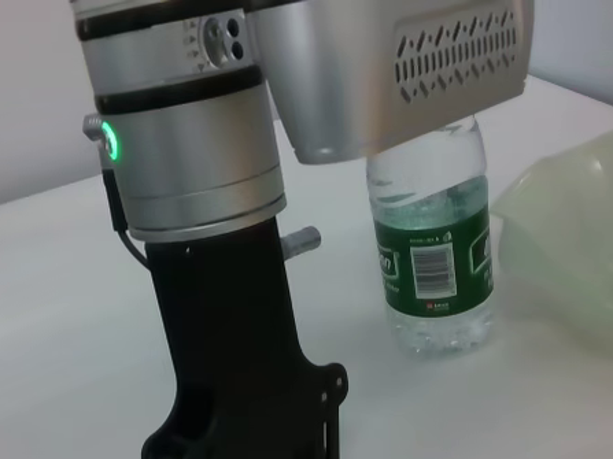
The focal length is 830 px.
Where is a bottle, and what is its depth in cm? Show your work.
Position in the image: (427, 184)
Edge pixels: (379, 248), (489, 231)
Span in pixels = sqrt((489 - 379)**2 + (248 - 231)**2) = 111 px
Physical span ~ 5.6 cm
Depth = focal length * physical span / span in pixels = 830 * 5.6 / 111 = 41.9 cm
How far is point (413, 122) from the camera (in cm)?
26.0
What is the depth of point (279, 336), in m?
0.301
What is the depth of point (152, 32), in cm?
25.2
